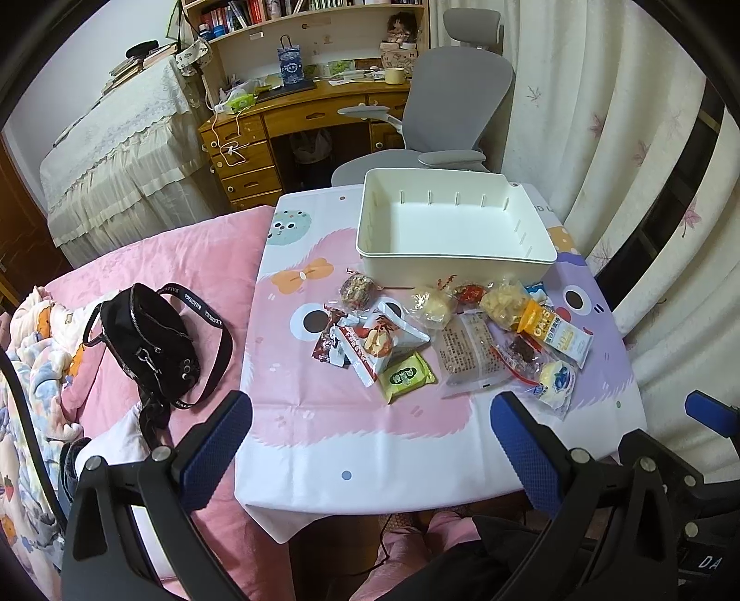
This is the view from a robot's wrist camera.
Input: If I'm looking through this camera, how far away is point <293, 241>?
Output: 54.7 cm.
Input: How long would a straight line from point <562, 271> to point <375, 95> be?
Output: 110.8 cm.
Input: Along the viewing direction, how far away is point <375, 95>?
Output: 100.3 cm.
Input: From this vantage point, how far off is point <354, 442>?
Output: 34.0 cm.
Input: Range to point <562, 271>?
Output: 45.8 cm.
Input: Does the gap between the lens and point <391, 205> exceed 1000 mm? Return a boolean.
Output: False
